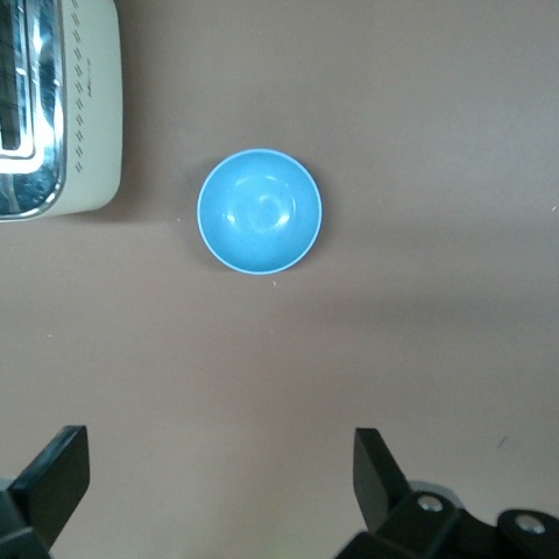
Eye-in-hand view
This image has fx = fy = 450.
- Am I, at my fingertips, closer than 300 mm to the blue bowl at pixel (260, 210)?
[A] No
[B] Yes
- [A]
